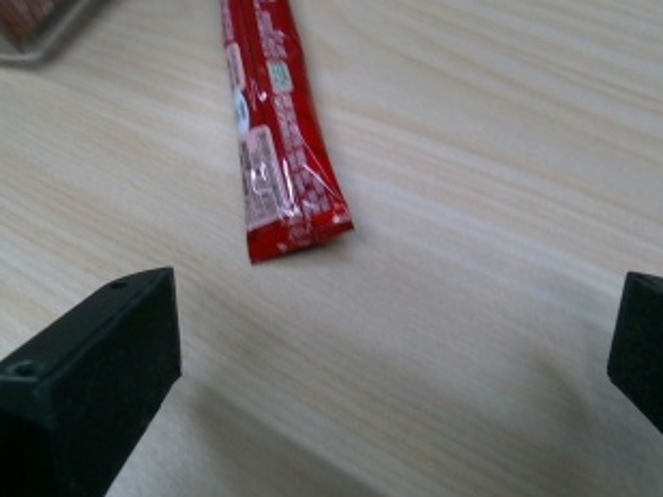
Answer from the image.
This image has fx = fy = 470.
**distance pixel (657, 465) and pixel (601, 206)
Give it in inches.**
2.5 inches

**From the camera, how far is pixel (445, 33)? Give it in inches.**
6.0 inches

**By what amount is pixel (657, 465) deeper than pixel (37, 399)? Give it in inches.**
1.7 inches

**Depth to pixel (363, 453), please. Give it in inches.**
3.9 inches

